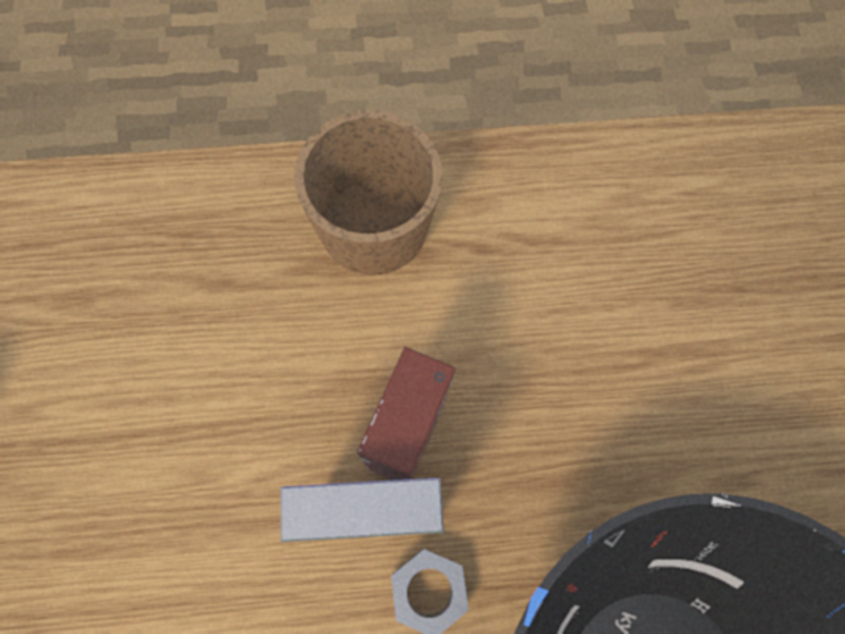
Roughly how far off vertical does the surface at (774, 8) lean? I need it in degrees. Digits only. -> 90
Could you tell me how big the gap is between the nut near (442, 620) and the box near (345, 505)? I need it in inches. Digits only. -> 0.3
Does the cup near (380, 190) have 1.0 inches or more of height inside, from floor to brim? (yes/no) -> Yes.
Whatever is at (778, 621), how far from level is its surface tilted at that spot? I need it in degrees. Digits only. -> 62
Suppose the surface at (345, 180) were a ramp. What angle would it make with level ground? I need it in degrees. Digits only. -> 84
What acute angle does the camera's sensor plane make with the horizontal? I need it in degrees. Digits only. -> 17
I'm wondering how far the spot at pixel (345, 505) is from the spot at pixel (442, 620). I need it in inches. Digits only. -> 4.2
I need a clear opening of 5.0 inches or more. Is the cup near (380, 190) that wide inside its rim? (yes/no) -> No.
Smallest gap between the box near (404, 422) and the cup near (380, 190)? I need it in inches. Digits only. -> 2.3
